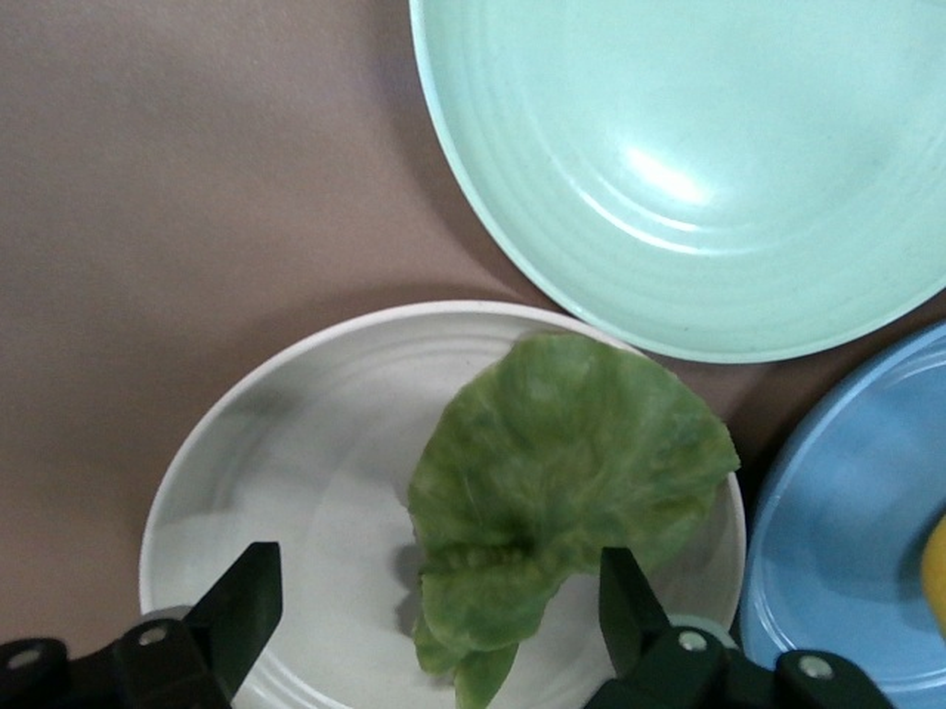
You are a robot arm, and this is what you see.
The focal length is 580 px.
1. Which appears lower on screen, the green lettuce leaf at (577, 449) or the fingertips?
the fingertips
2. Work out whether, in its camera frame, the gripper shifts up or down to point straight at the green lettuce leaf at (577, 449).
up
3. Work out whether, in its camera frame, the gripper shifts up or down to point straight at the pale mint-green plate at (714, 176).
up
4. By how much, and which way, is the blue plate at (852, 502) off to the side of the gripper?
156 millimeters right
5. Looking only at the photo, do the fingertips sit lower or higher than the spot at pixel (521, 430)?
lower
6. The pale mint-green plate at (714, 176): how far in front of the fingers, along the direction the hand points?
~25 millimeters
